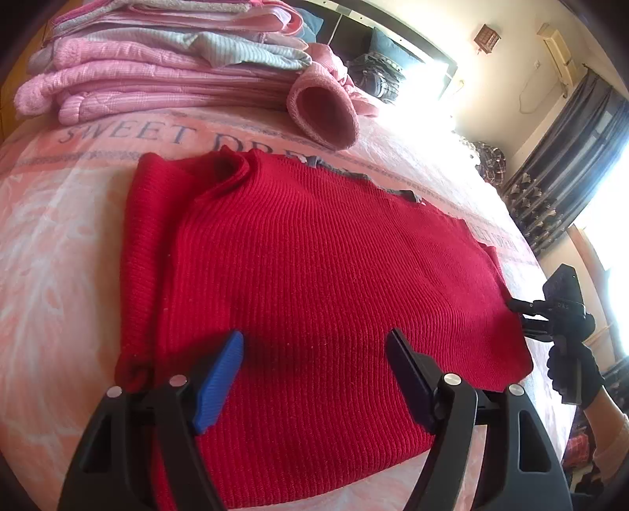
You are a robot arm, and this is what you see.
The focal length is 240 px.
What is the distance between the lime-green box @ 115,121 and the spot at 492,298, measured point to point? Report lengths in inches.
No lime-green box visible
